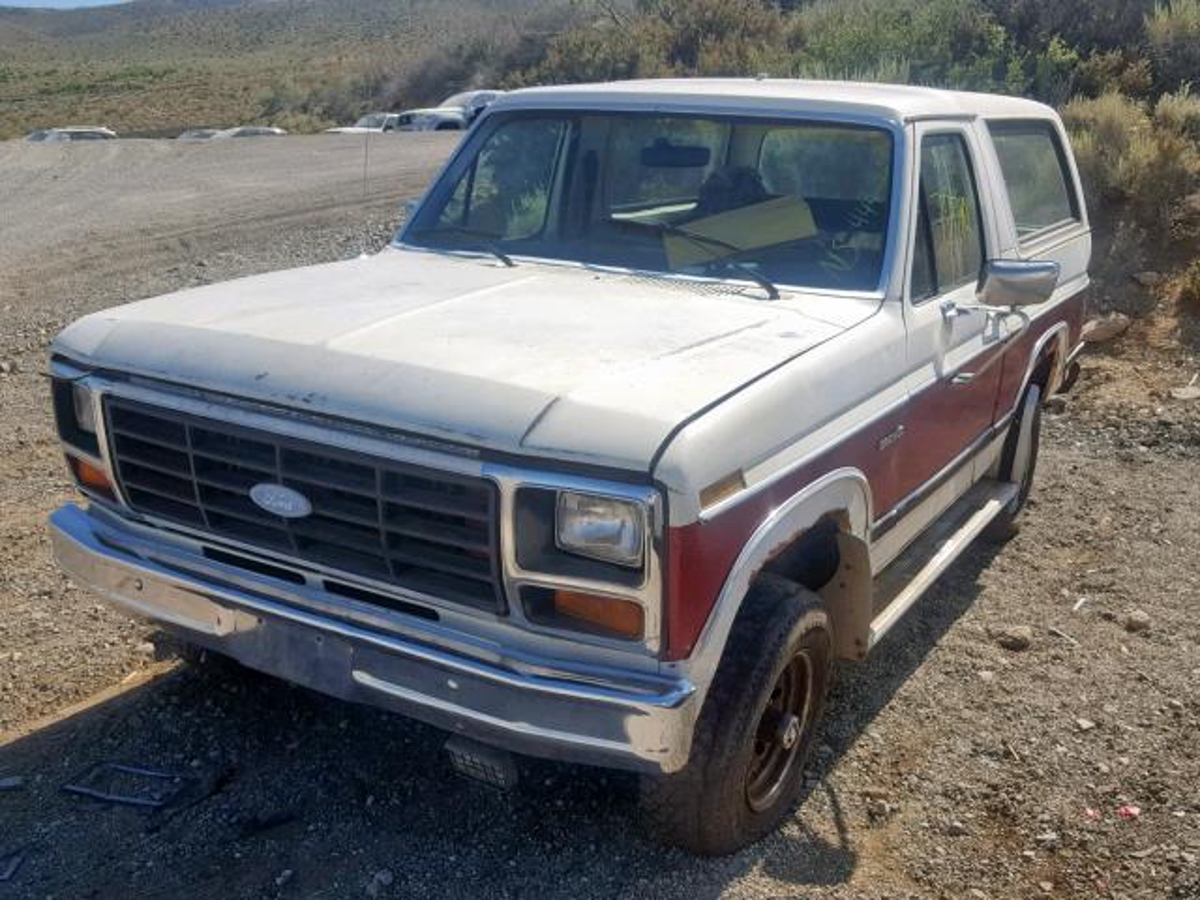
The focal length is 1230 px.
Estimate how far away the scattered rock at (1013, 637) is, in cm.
465.8
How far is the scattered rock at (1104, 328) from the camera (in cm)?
885.2
